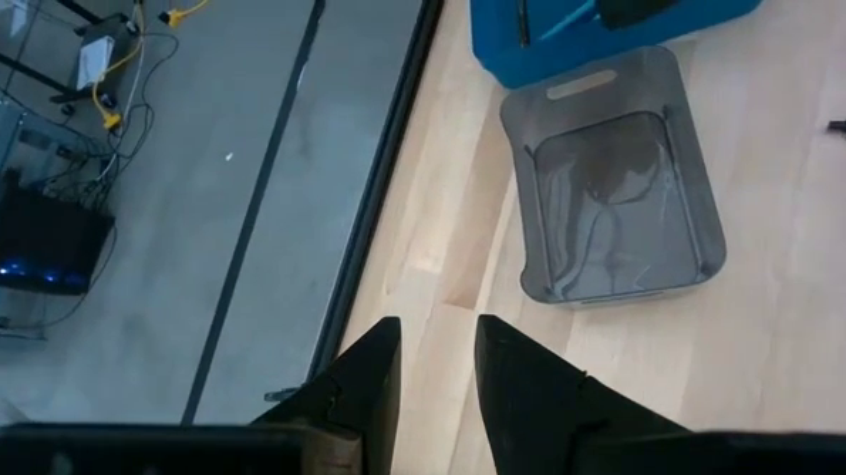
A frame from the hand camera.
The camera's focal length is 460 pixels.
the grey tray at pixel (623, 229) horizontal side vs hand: Right.
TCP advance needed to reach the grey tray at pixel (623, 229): 11.9 inches.
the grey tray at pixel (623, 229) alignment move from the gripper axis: Right 7.5 inches, then down 2.4 inches.
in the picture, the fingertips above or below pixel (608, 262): Below.
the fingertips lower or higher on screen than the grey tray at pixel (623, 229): Lower.
